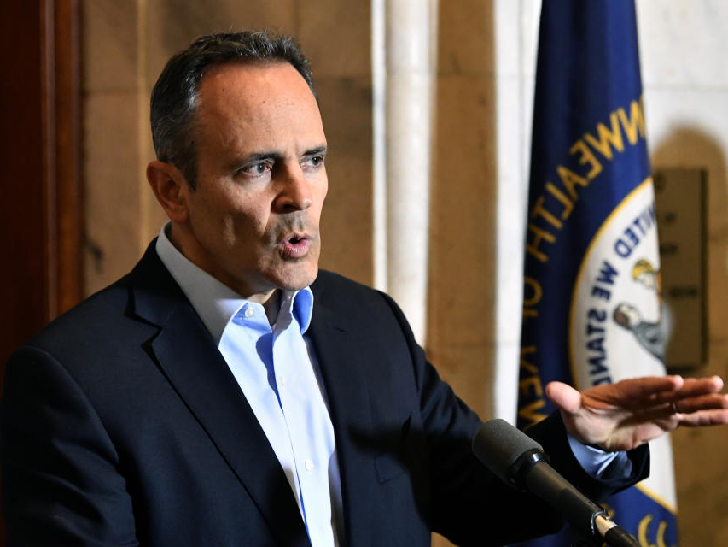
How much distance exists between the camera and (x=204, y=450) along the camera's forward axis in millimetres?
2759

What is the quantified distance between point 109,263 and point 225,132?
2409mm

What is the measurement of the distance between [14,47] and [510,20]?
62.5 inches

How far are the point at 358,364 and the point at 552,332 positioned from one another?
5.98 ft

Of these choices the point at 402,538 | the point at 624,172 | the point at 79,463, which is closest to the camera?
the point at 79,463

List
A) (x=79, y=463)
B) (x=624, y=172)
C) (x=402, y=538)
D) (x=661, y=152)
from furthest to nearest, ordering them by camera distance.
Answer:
(x=661, y=152) → (x=624, y=172) → (x=402, y=538) → (x=79, y=463)

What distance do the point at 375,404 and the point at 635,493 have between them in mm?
1961

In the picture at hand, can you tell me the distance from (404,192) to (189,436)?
2.77 m

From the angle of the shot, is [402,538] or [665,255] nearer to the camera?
[402,538]

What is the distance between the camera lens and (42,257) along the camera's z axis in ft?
16.8

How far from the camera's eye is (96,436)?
103 inches

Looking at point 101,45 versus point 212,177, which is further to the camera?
point 101,45

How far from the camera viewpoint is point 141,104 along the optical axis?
5.30m

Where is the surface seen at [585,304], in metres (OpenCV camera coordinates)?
(0.64, 0.09, 4.99)

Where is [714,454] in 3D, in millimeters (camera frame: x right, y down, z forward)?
(1219, 627, 6015)

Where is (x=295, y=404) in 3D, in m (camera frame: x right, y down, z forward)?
(-0.12, 0.23, 3.07)

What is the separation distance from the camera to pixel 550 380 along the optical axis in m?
5.03

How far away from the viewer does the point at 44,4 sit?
199 inches

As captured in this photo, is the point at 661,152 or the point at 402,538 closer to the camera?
the point at 402,538

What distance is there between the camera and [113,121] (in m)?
5.27

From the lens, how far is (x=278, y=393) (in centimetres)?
302

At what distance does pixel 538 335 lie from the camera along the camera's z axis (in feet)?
16.5

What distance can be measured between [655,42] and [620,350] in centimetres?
138
